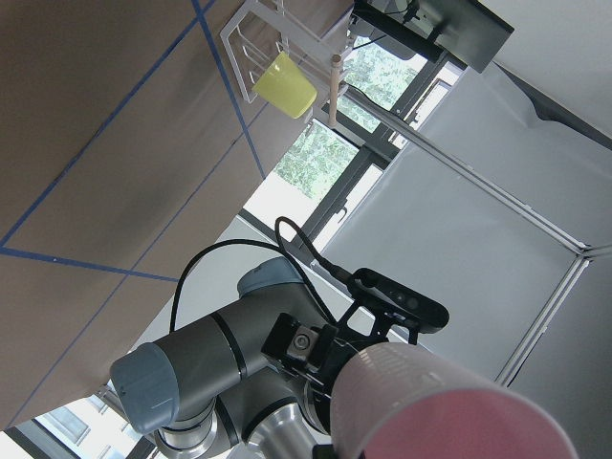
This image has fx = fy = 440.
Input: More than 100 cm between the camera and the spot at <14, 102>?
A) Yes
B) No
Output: B
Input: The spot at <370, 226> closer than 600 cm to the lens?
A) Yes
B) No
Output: A
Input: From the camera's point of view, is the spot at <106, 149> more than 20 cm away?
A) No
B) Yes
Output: B
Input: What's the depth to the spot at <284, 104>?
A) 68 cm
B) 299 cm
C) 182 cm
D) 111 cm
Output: A
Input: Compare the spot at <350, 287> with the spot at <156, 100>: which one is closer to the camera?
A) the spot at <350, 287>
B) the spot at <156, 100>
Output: A
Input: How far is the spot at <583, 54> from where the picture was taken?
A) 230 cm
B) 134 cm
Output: A
